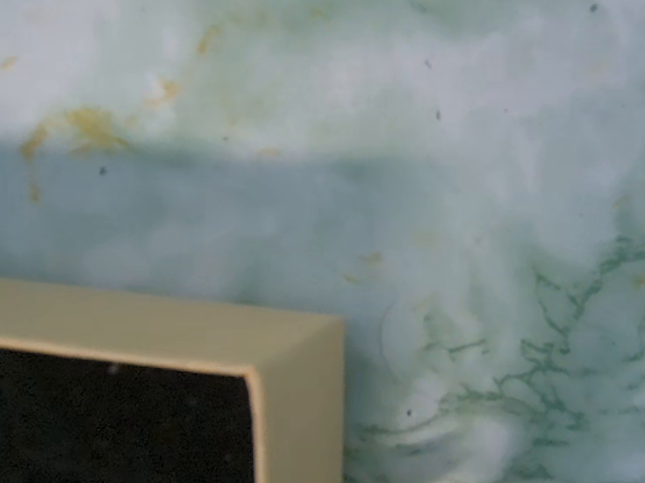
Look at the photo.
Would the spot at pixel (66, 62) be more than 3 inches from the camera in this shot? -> yes
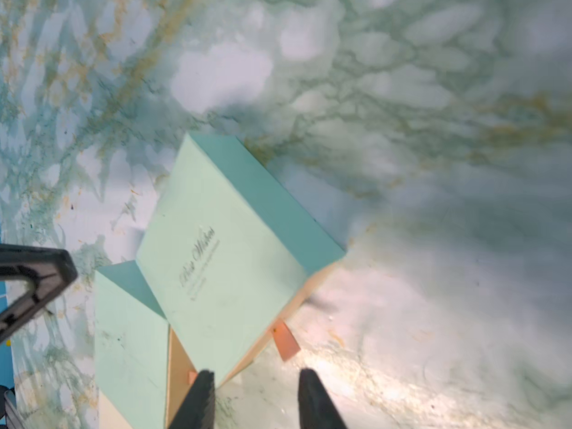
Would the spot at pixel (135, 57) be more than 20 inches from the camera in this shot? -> no
